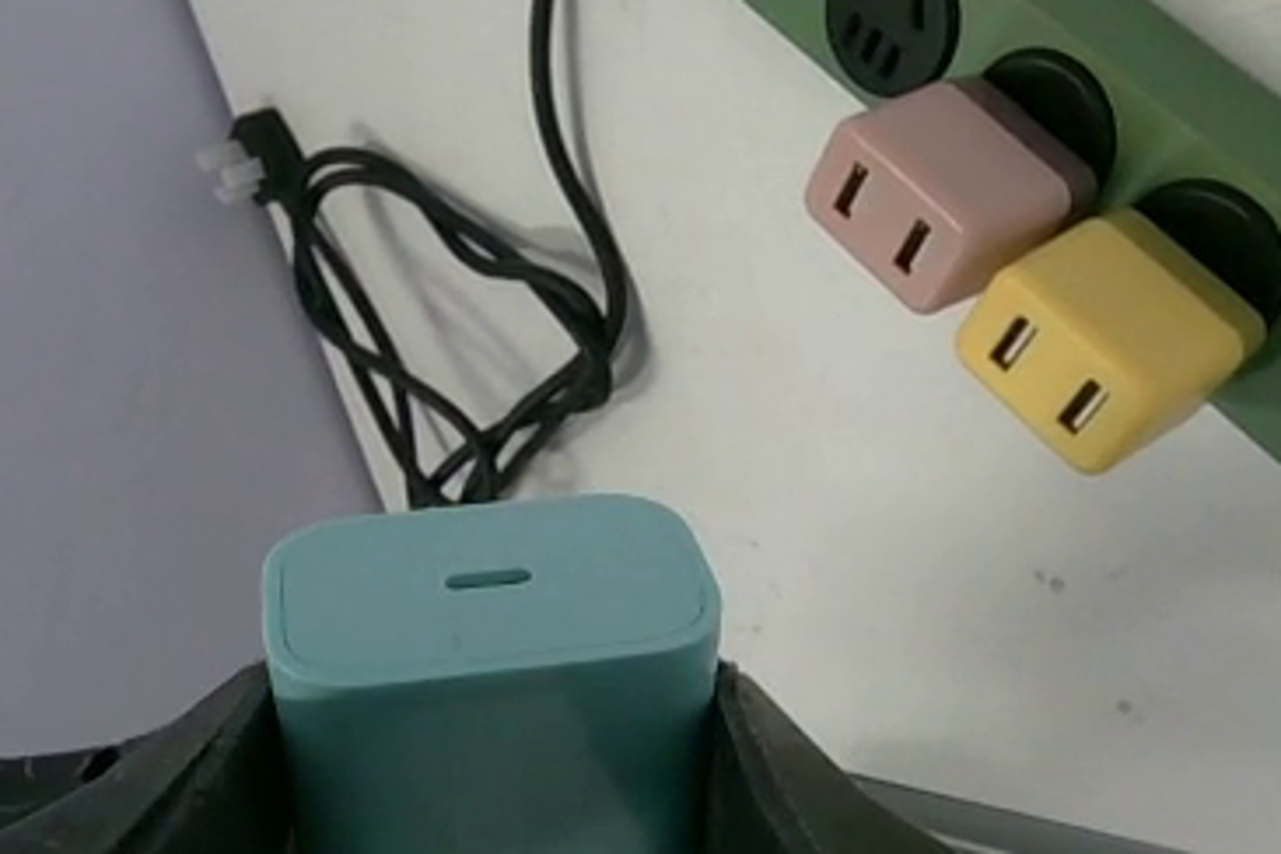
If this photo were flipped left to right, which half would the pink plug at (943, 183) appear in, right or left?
left
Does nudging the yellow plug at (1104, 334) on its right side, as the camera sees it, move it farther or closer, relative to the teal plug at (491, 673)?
closer
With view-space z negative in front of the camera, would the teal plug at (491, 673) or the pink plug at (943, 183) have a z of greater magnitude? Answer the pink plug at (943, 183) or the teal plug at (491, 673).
the pink plug
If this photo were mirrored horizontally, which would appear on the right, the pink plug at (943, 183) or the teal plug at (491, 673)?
the teal plug
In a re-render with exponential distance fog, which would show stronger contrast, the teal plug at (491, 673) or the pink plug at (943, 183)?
the teal plug
